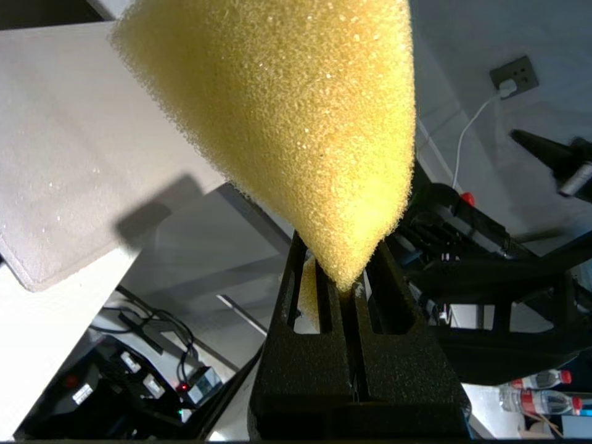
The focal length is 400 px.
**Question:** How far do you reckon point <513, 213> is from point <542, 237>?
A: 3 centimetres B: 6 centimetres C: 14 centimetres D: 1 centimetre
**Answer:** C

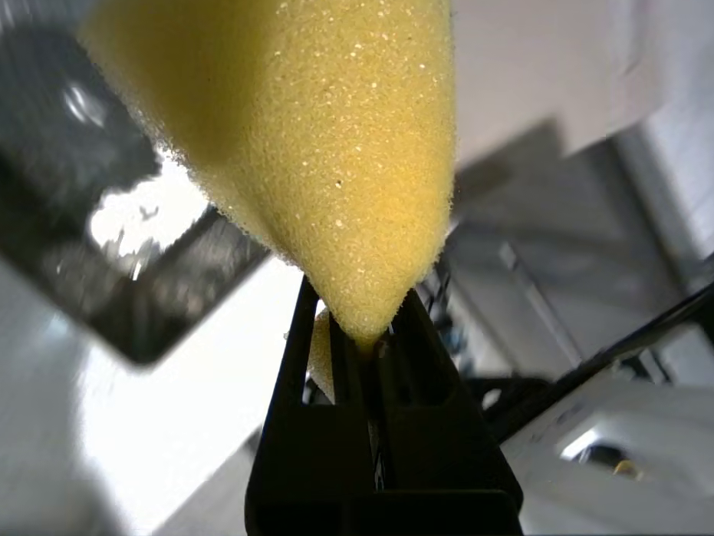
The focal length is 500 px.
**Question:** How far do you reckon point <24, 293> is from point <116, 385>?
A: 16 centimetres B: 9 centimetres
**Answer:** B

